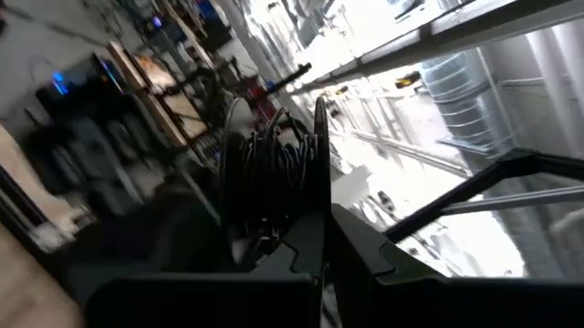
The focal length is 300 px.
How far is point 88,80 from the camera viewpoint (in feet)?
7.01

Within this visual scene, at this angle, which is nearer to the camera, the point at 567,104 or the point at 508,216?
the point at 567,104

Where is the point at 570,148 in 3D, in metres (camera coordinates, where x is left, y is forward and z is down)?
(-1.862, 1.966, -0.117)

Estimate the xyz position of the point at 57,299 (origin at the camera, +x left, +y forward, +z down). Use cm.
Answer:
(49.8, 61.7, 28.1)

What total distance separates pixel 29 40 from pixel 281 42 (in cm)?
366.1

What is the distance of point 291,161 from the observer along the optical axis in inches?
4.56

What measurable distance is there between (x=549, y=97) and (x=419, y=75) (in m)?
1.54

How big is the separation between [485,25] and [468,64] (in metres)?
1.21

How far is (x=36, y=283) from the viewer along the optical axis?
596mm

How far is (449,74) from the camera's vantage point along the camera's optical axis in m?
2.34

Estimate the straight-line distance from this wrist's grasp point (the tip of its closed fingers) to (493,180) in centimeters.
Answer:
71.9

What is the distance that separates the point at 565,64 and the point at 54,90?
3.41m

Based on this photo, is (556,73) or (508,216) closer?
(556,73)

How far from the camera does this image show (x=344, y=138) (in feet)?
17.86

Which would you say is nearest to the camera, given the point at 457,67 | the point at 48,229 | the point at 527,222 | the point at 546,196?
the point at 546,196

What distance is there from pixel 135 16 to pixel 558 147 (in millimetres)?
5789

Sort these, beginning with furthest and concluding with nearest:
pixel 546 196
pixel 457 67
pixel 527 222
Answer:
1. pixel 527 222
2. pixel 457 67
3. pixel 546 196

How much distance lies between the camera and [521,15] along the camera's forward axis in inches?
41.14

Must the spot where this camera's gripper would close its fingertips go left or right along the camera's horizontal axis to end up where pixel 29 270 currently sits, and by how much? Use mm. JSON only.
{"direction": "left", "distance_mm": 551}

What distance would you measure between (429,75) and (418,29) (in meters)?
0.76

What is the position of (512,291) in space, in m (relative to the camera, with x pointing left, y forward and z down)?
(-0.026, 0.034, 0.015)

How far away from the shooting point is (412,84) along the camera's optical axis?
350.4cm

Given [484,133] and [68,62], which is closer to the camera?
[484,133]

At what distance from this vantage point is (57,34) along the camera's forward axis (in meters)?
2.88

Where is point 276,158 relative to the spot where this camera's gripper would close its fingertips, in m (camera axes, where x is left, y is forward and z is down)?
(0.017, 0.006, -0.022)

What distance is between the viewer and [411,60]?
6.626 feet

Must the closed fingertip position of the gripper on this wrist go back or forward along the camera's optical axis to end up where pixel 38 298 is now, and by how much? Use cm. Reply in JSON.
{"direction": "forward", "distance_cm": 47.5}
